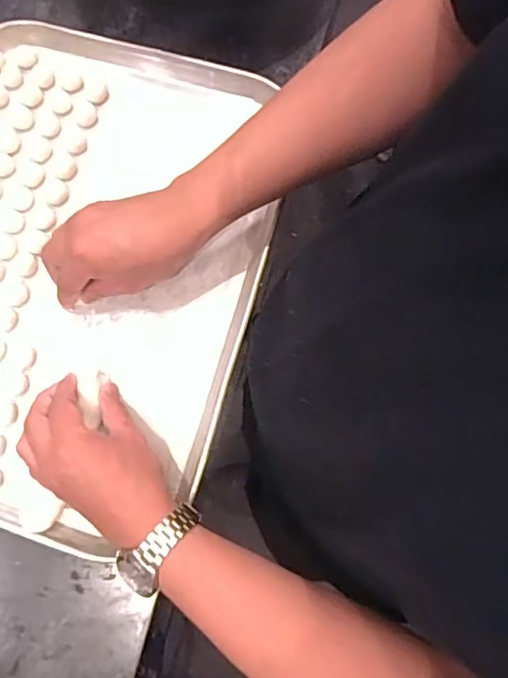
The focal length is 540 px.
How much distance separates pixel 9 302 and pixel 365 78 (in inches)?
14.01

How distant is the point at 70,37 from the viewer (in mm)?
515

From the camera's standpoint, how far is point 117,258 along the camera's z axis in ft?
1.366

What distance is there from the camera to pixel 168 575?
38.0 cm

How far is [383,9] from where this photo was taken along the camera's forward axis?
0.394m

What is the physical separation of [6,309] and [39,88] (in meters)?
0.231

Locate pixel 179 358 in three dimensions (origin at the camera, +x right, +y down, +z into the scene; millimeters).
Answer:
(-73, 17, 500)

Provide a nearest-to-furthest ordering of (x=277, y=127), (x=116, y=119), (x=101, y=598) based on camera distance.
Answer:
(x=277, y=127) → (x=101, y=598) → (x=116, y=119)

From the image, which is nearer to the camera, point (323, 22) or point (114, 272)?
point (114, 272)

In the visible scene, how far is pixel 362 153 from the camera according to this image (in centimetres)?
41.8

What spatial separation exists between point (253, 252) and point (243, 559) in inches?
10.29

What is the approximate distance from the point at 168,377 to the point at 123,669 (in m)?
0.241

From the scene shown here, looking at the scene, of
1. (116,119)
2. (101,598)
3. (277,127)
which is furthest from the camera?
(116,119)

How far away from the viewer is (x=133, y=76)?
0.527 m

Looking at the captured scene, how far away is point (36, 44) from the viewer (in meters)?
0.523

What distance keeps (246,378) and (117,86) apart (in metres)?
0.325

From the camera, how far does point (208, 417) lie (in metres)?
0.473

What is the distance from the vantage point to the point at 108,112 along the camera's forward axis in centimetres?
52.4

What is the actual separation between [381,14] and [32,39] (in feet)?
1.152

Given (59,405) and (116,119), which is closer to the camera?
(59,405)

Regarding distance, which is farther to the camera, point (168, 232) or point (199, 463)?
point (199, 463)

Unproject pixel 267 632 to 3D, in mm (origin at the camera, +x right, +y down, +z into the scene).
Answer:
(5, 186, 357)

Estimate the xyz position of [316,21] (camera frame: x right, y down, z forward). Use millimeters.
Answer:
(62, -337, 572)
